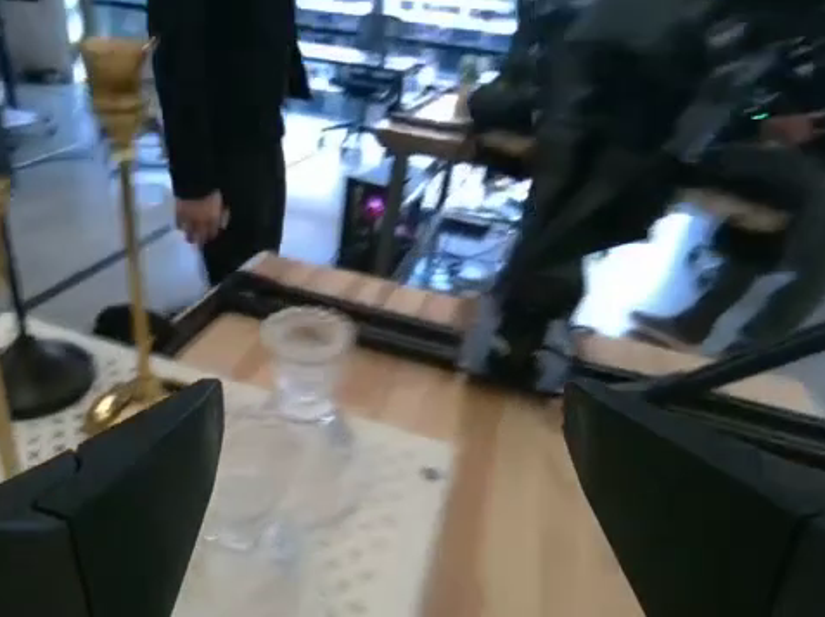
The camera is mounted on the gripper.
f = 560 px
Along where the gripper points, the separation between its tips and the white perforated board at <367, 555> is 10.9 centimeters.
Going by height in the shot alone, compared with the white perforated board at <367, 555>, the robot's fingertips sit higher.
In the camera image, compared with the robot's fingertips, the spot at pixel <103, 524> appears lower.
